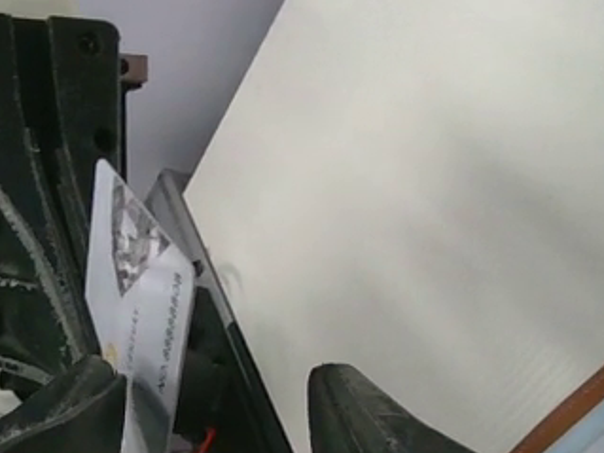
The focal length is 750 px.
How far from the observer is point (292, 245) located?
496mm

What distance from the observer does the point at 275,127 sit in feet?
1.859

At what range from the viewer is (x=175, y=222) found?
2.189 feet

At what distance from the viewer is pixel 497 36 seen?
1.290 ft

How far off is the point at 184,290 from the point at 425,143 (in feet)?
1.018

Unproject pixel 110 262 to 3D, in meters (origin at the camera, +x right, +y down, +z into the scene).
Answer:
(-0.039, 0.008, 0.146)

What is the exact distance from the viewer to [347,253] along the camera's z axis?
17.38 inches

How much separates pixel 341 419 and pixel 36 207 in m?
0.109

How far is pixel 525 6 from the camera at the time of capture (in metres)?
0.384

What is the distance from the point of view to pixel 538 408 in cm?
30.6

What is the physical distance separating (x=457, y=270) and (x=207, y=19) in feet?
1.442

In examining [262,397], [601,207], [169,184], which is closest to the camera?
[601,207]

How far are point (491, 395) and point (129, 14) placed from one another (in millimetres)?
505

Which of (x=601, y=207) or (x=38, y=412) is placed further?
(x=601, y=207)

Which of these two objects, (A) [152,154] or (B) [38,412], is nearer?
(B) [38,412]

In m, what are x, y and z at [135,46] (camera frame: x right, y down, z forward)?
(-0.158, -0.169, 0.697)

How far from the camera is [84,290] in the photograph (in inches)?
6.41

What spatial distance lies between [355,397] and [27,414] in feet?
0.158

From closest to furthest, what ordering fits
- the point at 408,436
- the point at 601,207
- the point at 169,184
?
the point at 408,436 → the point at 601,207 → the point at 169,184

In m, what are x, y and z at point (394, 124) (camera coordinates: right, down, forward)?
(0.053, -0.058, 0.441)

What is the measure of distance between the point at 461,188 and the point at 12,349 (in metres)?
0.255

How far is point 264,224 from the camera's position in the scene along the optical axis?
0.537 meters

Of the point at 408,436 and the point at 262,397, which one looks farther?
the point at 262,397
